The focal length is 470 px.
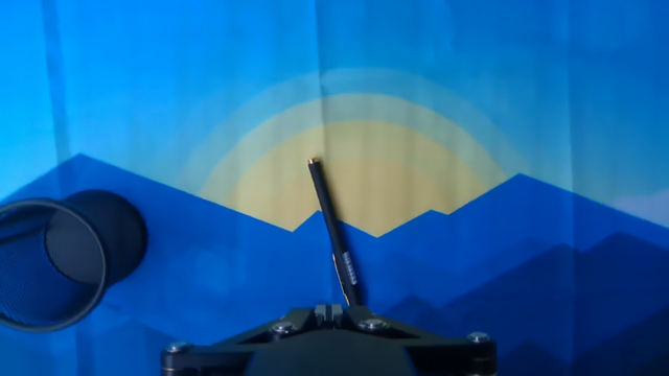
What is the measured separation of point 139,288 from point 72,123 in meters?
0.15

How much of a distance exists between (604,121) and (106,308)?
479mm

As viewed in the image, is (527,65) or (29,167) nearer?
(29,167)

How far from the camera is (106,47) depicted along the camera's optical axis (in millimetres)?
396

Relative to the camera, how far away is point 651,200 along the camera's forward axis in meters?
0.45

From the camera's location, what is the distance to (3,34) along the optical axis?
386 mm

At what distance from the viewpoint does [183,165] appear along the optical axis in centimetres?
40.7

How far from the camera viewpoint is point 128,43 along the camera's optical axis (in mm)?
397

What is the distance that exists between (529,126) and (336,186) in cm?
18.7

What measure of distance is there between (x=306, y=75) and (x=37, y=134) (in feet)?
0.75

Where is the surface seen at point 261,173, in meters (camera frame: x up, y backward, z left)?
(0.009, -0.414, 0.067)

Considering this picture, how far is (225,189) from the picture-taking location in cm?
41.2

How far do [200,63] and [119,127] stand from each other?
87 mm

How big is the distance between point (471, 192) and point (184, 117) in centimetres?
26.4

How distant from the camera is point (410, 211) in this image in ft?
1.41

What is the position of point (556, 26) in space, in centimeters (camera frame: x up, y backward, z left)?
(14.4, -43.3, -20.0)

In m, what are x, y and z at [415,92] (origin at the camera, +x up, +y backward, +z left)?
(0.082, -0.424, -0.070)

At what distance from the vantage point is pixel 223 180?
1.350 feet

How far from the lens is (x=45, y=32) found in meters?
0.39

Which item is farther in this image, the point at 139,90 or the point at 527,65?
the point at 527,65
